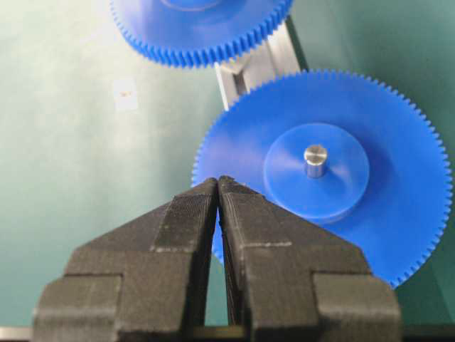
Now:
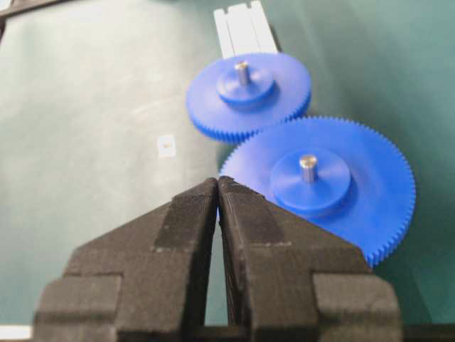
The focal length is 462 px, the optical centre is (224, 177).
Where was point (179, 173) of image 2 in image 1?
[144, 134]
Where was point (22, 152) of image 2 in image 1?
out of view
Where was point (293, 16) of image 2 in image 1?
out of view
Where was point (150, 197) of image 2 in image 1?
[110, 167]
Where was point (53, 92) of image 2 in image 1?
out of view
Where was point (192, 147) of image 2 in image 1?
[157, 95]
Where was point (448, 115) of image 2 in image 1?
out of view
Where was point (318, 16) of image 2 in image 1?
out of view
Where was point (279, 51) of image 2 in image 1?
out of view
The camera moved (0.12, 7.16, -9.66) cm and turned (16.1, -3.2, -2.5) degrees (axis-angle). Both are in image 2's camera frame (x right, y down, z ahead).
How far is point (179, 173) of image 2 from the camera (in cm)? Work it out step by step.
Match in image 1: (144, 134)
Lens distortion: small
With the camera's turn undone = (144, 134) rotated by (-16.1, 3.2, 2.5) degrees = (169, 262)
Parallax in y = 262 - 173 = 89 px
Pixels from centre = 262 - 177 = 85 px
Depth = (focal length * move down - pixels from centre * move ahead) / parallax = (462 * 7.16 - 85 * (-9.66)) / 89 = (3307.92 - (-821.1)) / 89 = 4129.02 / 89 = 46.4 cm
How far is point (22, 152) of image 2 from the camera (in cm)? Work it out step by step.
Match in image 1: out of view, so can't triangulate
Depth by eye: about 53.8 cm
